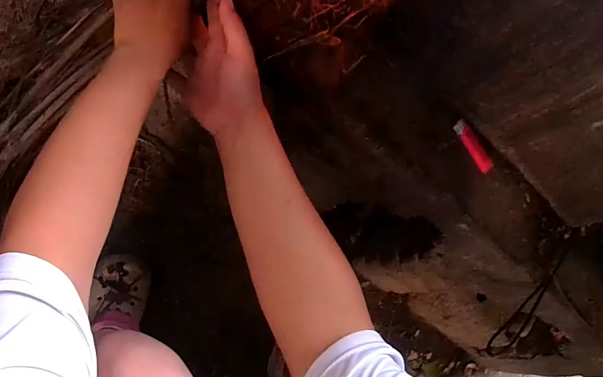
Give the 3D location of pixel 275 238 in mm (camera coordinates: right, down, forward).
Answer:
(-21, 43, 331)

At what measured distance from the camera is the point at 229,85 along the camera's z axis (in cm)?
33.0

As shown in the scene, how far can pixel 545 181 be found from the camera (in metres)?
0.512

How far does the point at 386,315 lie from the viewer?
0.886 m

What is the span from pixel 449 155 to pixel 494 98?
9.4 centimetres

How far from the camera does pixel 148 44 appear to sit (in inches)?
12.33

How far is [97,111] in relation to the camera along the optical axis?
25.2 centimetres

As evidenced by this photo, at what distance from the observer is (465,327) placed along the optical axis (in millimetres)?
822

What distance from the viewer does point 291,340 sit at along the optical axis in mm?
323

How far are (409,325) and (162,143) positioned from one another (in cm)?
71.3

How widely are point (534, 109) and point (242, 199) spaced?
0.368 m

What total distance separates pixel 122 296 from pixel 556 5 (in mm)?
753

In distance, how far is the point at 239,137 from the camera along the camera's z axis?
33.7 centimetres

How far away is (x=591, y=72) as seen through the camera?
328 mm

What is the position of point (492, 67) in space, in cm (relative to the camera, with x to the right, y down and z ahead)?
(22.6, -13.4, 40.5)

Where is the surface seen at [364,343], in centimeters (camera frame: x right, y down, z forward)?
(5.3, 12.8, 30.4)
